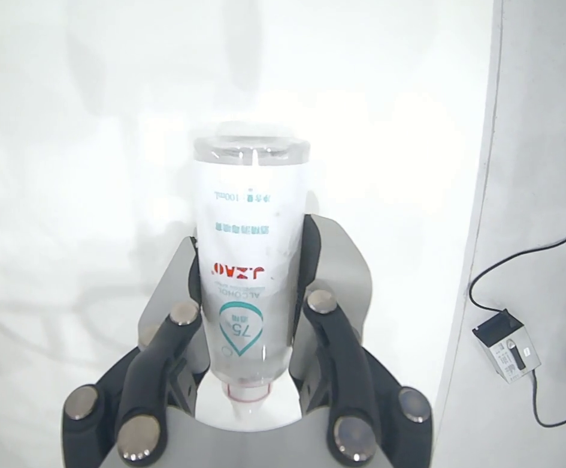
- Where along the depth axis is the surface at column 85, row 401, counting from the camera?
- 64 millimeters
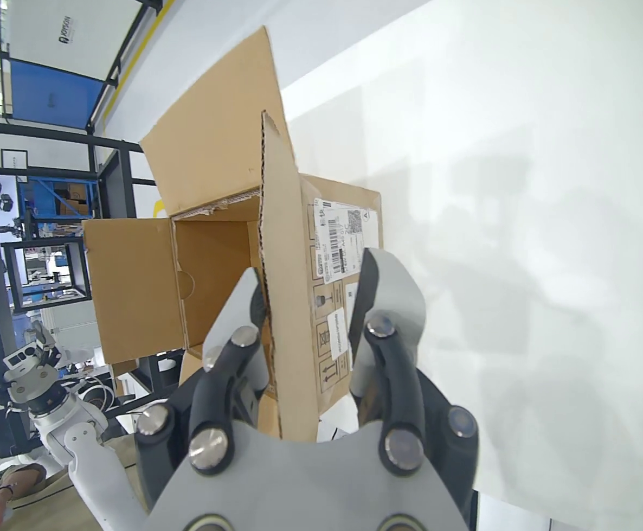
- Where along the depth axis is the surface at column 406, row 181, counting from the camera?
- 329 millimeters
